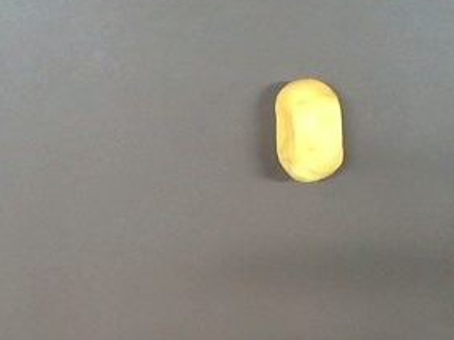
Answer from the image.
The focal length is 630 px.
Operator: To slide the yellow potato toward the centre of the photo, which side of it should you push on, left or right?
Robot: right
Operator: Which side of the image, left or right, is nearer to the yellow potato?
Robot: right
